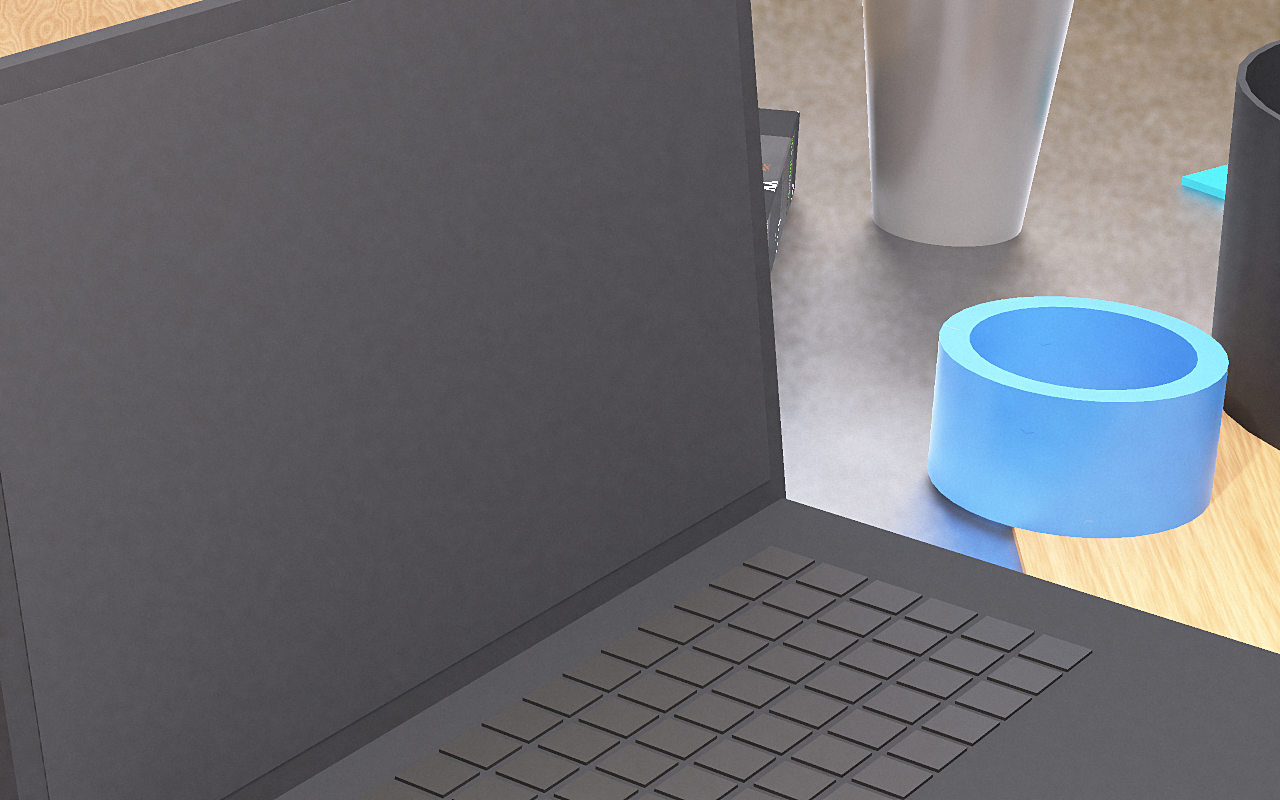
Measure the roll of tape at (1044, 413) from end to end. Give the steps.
Actual size ≈ 9.4 cm
Edge pixels: (933, 399), (1219, 435)
Size in pixels = sqrt((1219 - 933)^2 + (435 - 399)^2) = 288 px
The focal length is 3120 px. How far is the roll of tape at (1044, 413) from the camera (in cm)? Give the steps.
Distance = focal length * actual size / size in pixels = 3120 * 9.4 / 288 = 101.8 cm
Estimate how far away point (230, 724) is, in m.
0.793
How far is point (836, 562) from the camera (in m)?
0.962
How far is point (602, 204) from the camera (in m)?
0.905
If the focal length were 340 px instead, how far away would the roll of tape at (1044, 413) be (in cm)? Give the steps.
Distance = focal length * actual size / size in pixels = 340 * 9.4 / 288 = 11.1 cm
